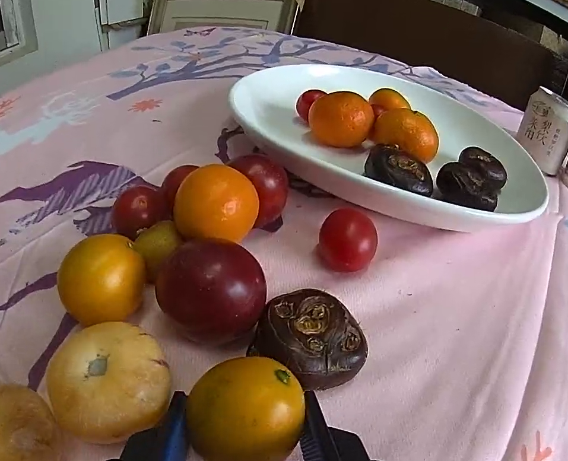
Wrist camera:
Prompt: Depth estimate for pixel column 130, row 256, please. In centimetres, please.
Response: 13 centimetres, roughly.

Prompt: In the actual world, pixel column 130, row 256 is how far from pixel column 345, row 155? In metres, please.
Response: Close to 0.17 metres.

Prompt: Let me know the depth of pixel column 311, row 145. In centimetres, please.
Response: Estimated at 26 centimetres.

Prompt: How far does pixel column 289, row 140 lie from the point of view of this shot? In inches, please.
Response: Roughly 10 inches from the viewpoint.

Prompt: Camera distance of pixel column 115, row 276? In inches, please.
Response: Close to 5 inches.

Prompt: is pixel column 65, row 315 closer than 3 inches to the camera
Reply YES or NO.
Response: NO

